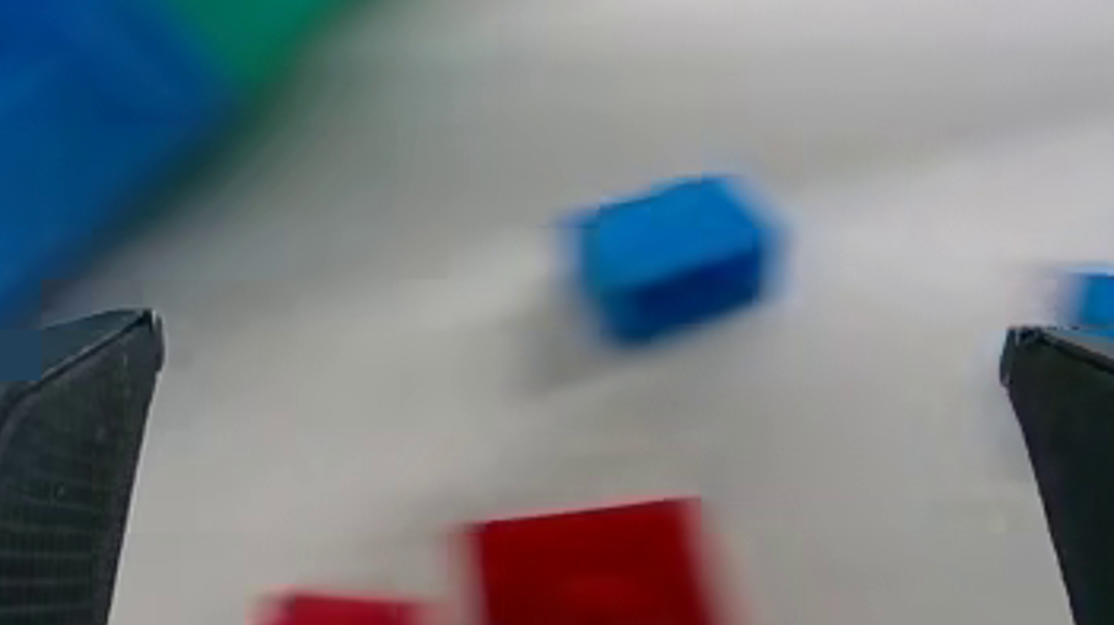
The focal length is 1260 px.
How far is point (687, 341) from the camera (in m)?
0.22
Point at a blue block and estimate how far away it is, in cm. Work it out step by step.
Location: (677, 255)
Edges: (586, 288), (768, 222)
Size in the image = sqrt((768 - 586)**2 + (288 - 222)**2) = 194 px
True size ~ 3.4 cm
Depth = focal length * true size / size in the image = 1260 * 3.4 / 194 = 22.1 cm
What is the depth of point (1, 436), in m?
0.07
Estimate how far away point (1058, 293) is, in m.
0.22
